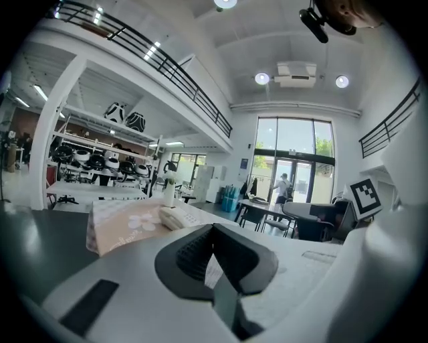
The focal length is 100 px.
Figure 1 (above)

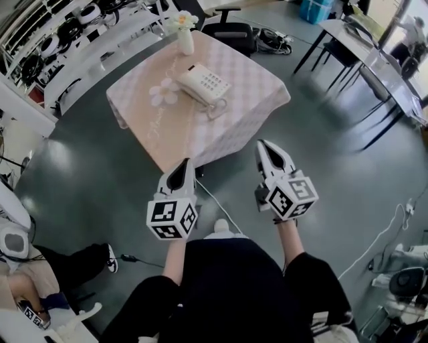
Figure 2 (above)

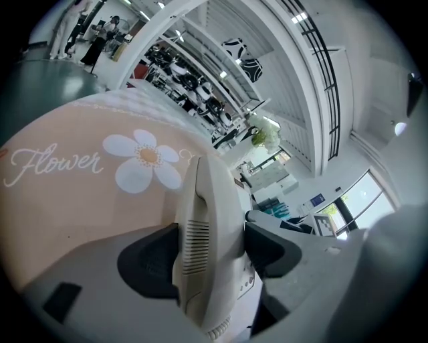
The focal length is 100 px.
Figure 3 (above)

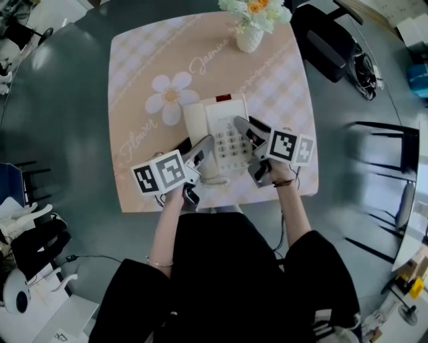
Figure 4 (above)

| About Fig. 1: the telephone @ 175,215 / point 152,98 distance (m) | 2.33 |
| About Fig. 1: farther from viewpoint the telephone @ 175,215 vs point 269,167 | point 269,167 |
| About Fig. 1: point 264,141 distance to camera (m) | 4.13 |
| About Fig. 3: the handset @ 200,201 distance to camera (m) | 0.11 |
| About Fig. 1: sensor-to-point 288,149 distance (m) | 3.61 |
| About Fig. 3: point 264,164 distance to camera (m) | 4.58 |
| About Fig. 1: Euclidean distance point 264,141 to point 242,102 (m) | 2.38 |
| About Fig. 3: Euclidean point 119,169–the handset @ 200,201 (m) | 0.15 |
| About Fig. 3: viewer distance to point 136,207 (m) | 0.12 |
